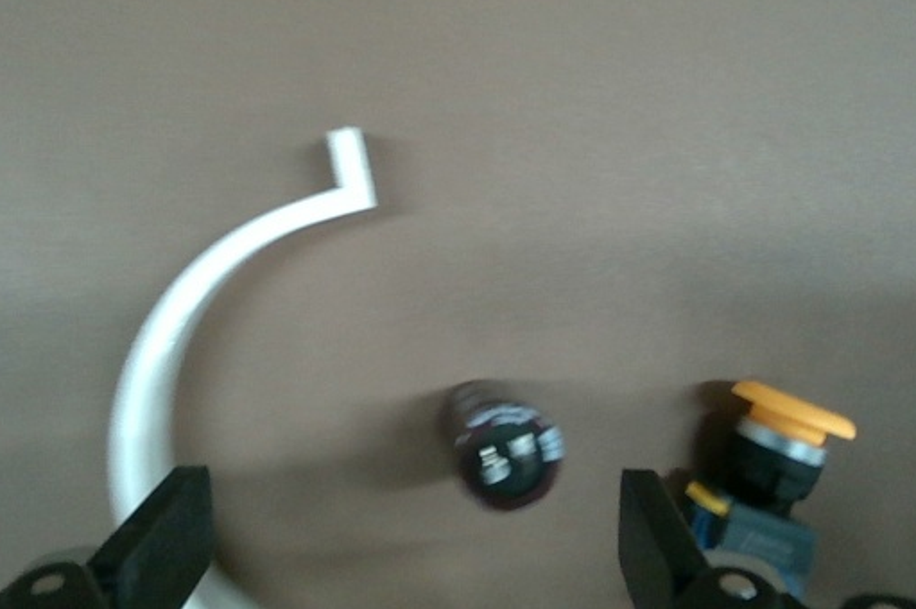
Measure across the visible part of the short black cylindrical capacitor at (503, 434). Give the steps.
Real span ≈ 2.7 cm
Edges: (468, 486), (525, 403)
Span in the image = √((525 - 468)² + (486 - 403)²) = 101 px
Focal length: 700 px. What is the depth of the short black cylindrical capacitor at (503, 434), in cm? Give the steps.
Depth = focal length · real span / span in the image = 700 · 2.7 / 101 = 18.7 cm
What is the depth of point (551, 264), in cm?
23.8
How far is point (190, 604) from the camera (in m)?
0.201
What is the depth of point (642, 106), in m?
0.244
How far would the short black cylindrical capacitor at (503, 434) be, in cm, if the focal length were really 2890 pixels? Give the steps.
Depth = focal length · real span / span in the image = 2890 · 2.7 / 101 = 77.3 cm
